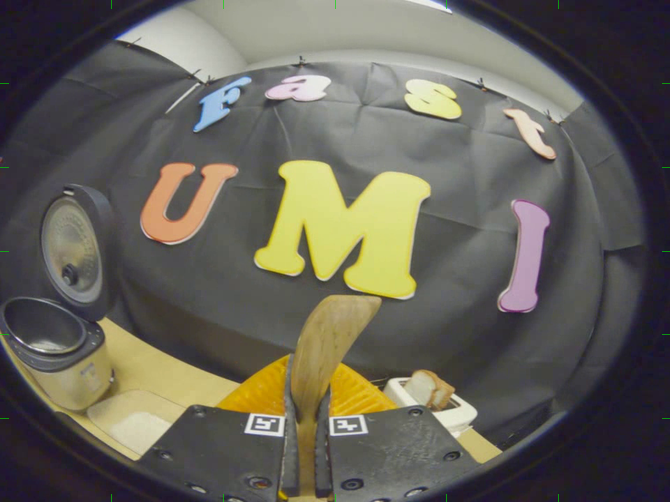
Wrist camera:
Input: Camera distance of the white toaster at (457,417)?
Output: Around 0.231 m.
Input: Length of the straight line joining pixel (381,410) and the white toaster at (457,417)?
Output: approx 0.332 m
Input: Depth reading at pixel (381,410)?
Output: It's 0.072 m away.
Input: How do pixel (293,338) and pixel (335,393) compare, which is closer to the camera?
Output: Pixel (335,393) is closest.
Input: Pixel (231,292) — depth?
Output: Roughly 0.470 m from the viewpoint.
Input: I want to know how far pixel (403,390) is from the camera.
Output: Depth: 0.347 m.
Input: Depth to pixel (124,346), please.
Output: I'd say 0.366 m.
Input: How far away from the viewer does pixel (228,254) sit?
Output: About 0.494 m.
